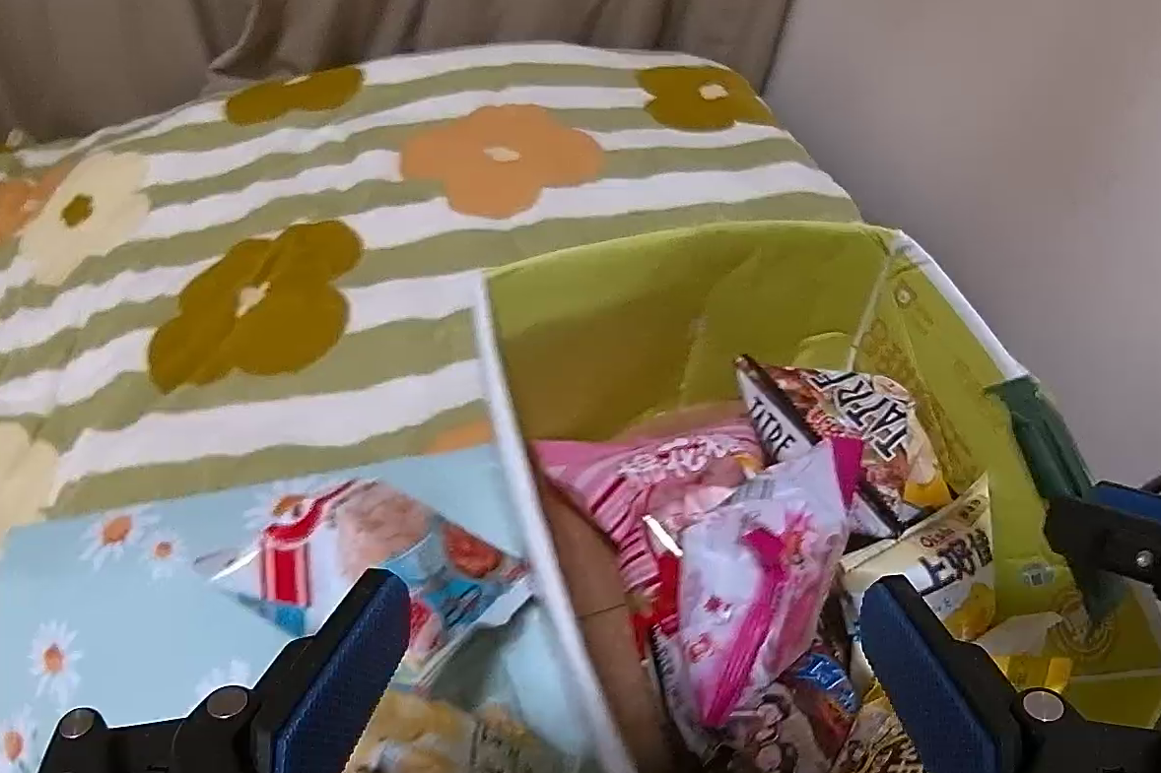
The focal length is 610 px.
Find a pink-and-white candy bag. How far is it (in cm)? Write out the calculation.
Pixel: (757, 590)
Edges: (679, 568), (829, 592)
Apparent span = sqrt((829 - 679)**2 + (592 - 568)**2) = 152 px
Actual span ~ 5.7 cm
Distance = focal length * actual span / apparent span = 610 * 5.7 / 152 = 22.9 cm
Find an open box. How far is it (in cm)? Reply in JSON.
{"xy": [639, 324], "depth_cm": 29.6}
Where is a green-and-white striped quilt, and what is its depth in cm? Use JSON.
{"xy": [264, 225], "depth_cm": 66.5}
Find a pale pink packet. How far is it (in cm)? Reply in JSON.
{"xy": [639, 472], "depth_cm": 27.2}
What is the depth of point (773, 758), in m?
0.189
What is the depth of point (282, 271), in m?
0.623
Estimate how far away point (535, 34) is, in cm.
111.2
